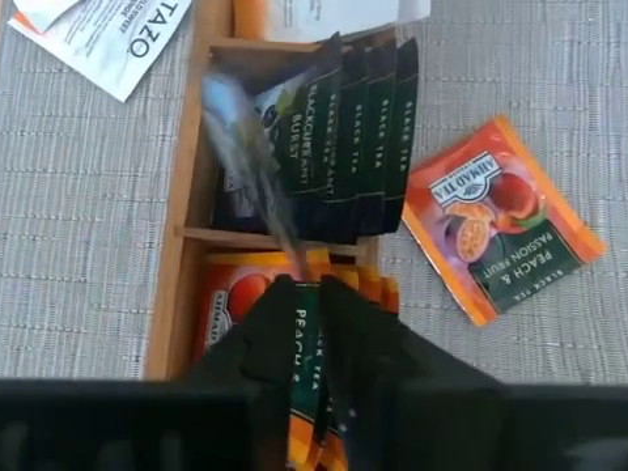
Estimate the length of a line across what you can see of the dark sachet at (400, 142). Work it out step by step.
Real span ≈ 6.4 cm
Edges: (391, 232), (411, 38)
Span in the image = sqrt((411 - 391)^2 + (232 - 38)^2) = 195 px
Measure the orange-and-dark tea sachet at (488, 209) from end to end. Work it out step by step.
Real span ≈ 7.5 cm
Edges: (448, 149), (540, 288)
Span in the image = sqrt((540 - 448)^2 + (288 - 149)^2) = 167 px
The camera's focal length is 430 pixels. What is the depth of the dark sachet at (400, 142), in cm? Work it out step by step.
Depth = focal length * real span / span in the image = 430 * 6.4 / 195 = 14.1 cm
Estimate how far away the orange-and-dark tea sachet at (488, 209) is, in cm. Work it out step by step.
Depth = focal length * real span / span in the image = 430 * 7.5 / 167 = 19.3 cm
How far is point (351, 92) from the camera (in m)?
0.144
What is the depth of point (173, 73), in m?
0.220
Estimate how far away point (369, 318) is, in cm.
8.2
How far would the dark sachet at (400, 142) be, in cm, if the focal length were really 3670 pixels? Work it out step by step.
Depth = focal length * real span / span in the image = 3670 * 6.4 / 195 = 120.5 cm
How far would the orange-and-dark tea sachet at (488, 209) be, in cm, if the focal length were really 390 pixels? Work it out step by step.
Depth = focal length * real span / span in the image = 390 * 7.5 / 167 = 17.5 cm
